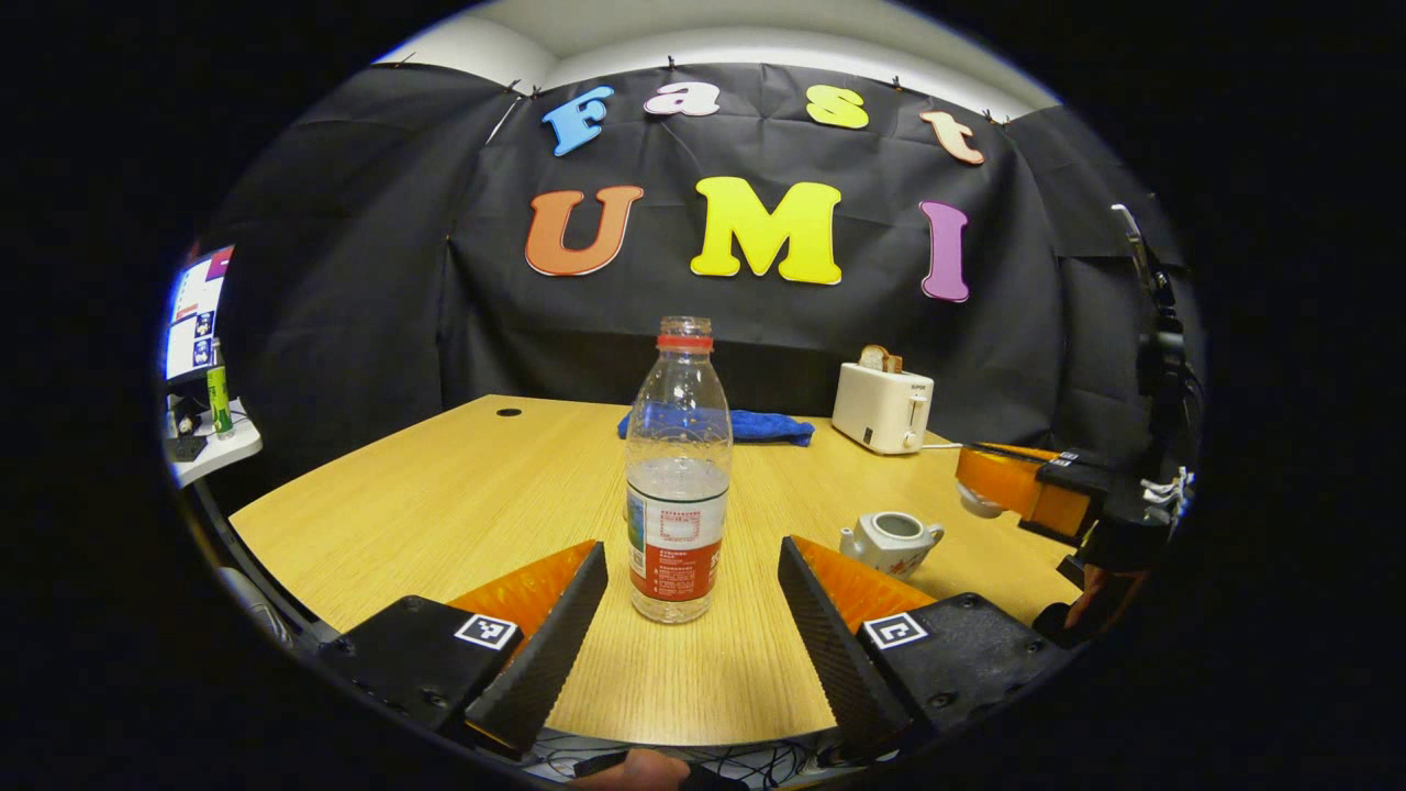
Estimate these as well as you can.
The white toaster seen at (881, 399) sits 52 cm from the camera.
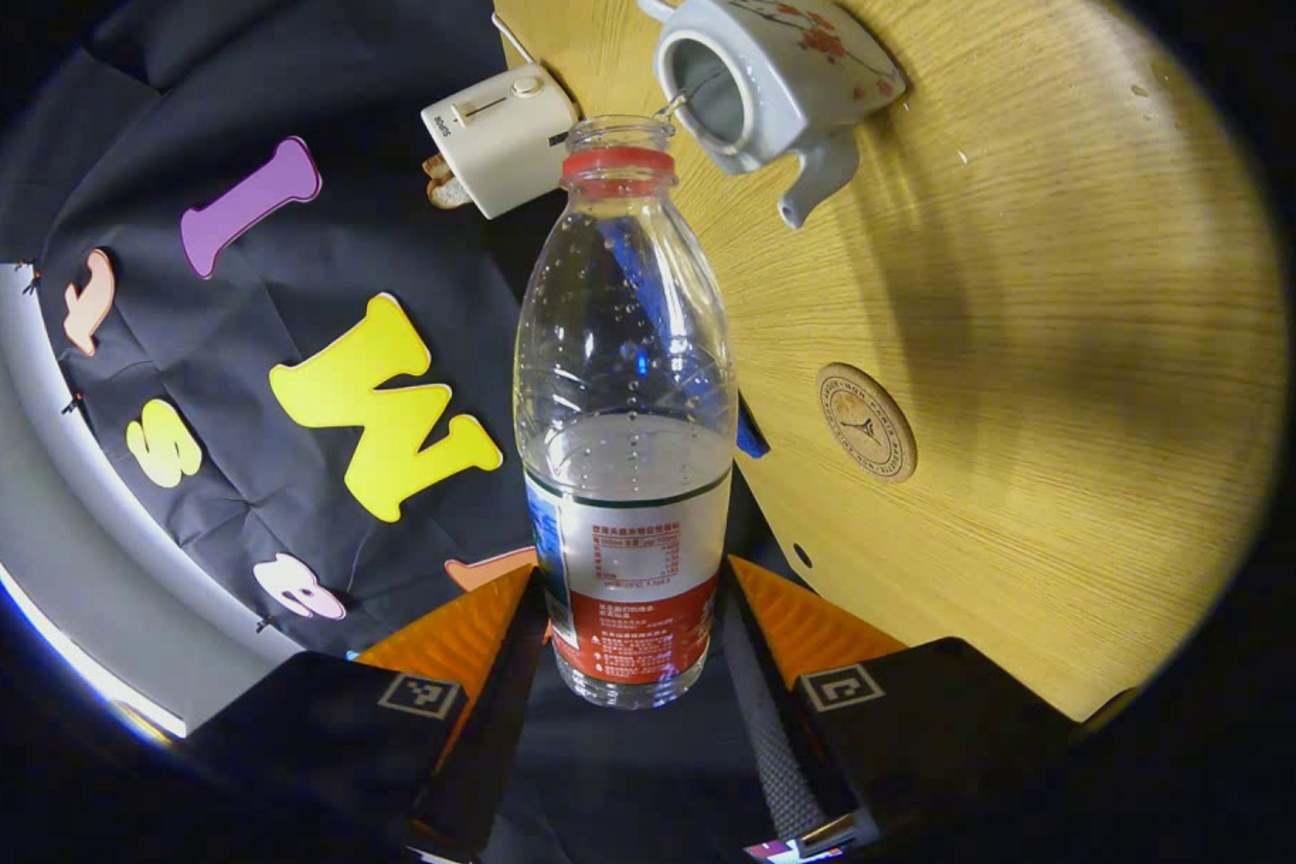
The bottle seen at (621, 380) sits 10 cm from the camera.
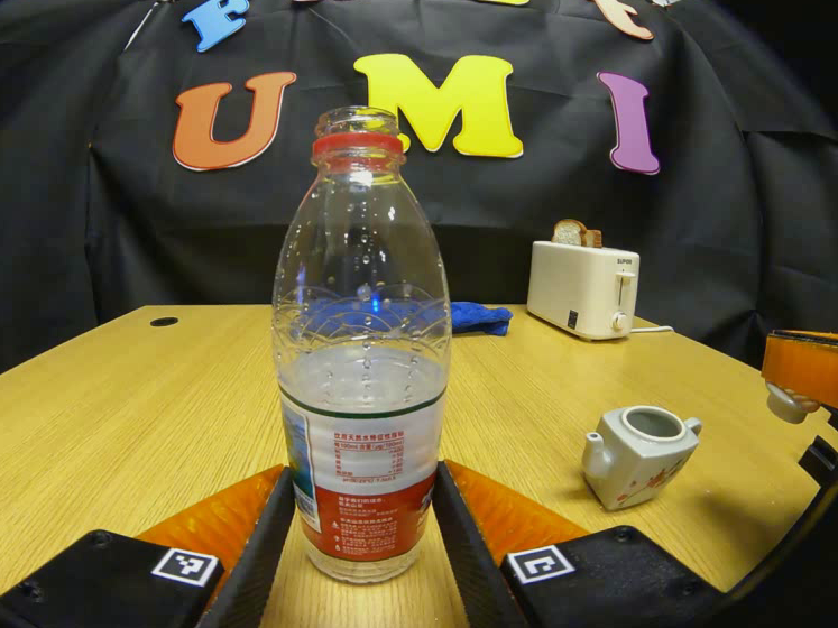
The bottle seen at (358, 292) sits 10 cm from the camera.
